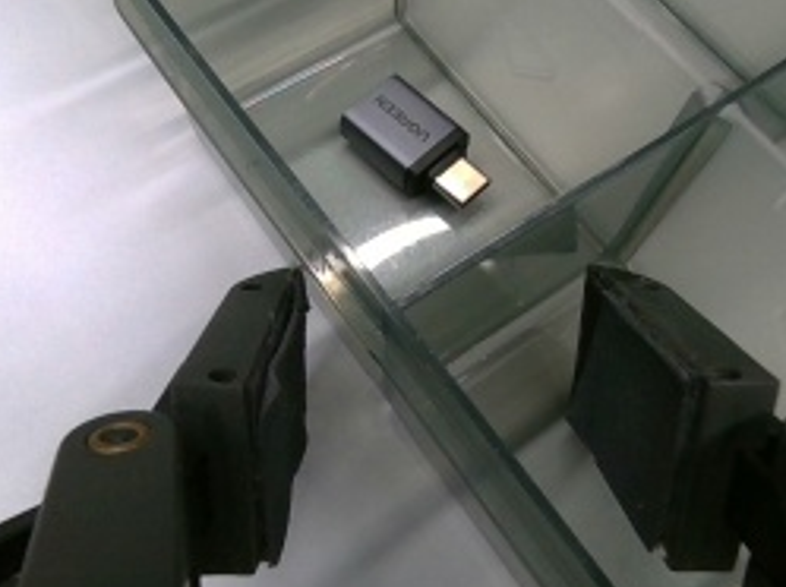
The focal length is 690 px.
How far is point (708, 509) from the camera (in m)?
0.066
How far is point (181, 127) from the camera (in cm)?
12.7
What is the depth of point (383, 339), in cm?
7.0
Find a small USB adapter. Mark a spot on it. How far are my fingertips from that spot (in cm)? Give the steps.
Where the fingertips would meet: pixel (462, 364), depth ≈ 11.2 cm
Small USB adapter: pixel (408, 140), depth ≈ 11.7 cm
Forward = object depth − fingertip depth = 11.7 − 11.2 = 0.5 cm
Right of the fingertips ≈ -0.9 cm
Down from the fingertips ≈ -3.8 cm
Straight-line distance = √(forward² + right² + down²) = √(0.5² + (-0.9)² + (-3.8)²) = 3.9 cm
